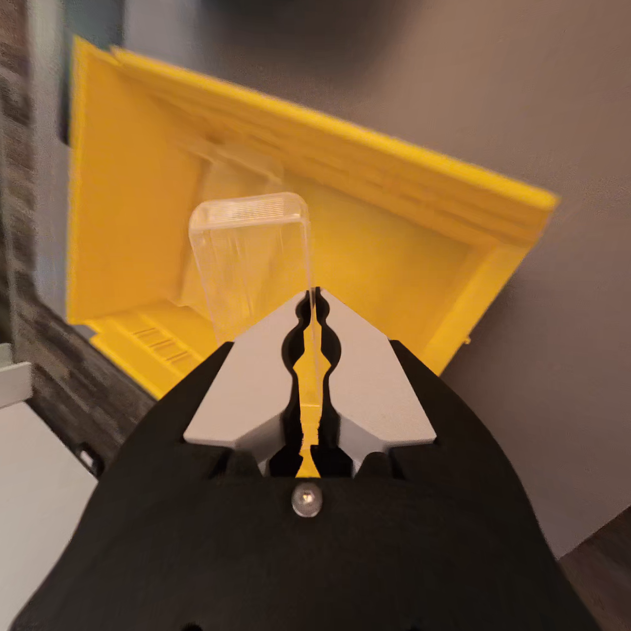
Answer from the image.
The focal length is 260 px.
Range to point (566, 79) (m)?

approx. 0.155 meters

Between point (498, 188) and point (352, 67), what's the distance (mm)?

approx. 175 millimeters

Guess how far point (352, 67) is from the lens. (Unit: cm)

approx. 19.8 centimeters

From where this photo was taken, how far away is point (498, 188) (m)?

approx. 0.098 meters

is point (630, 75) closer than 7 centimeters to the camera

no

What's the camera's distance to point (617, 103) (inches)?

approx. 5.9 inches

